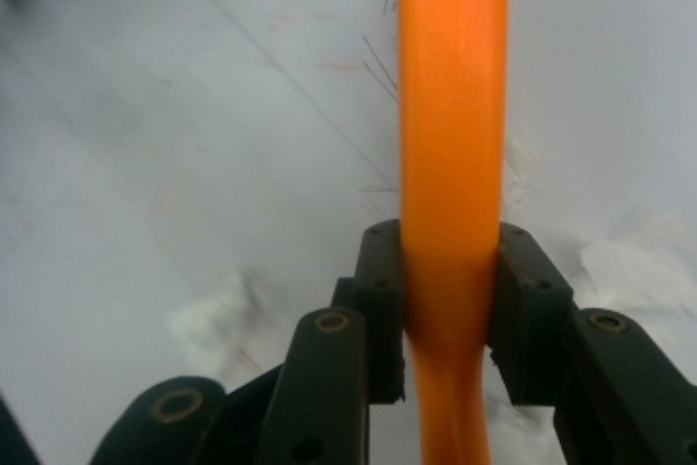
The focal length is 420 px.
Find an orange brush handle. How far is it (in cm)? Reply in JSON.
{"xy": [450, 30], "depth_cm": 7.9}
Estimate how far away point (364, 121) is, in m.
0.170
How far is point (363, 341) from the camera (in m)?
0.067
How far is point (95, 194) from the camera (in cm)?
19.3
